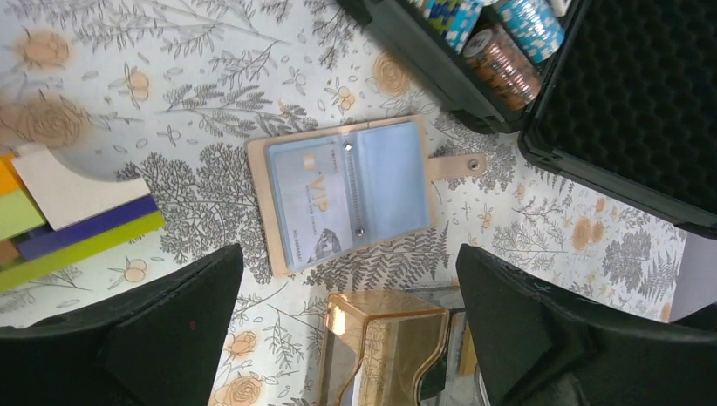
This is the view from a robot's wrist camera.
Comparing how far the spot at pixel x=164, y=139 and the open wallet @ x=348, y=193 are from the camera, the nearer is the spot at pixel x=164, y=139.
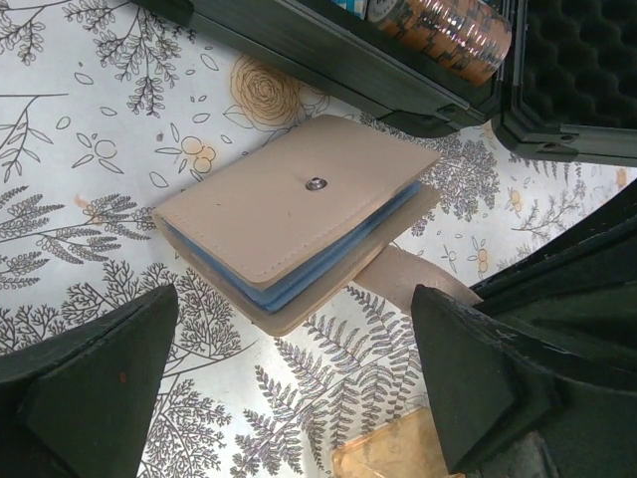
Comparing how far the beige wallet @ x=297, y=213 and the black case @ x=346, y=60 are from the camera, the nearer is the beige wallet.
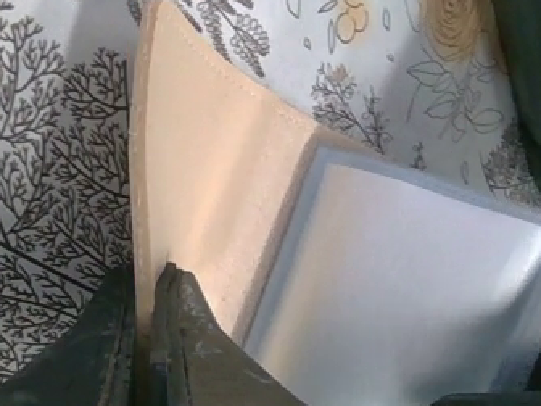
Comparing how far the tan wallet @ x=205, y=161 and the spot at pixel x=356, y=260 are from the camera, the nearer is the tan wallet @ x=205, y=161.
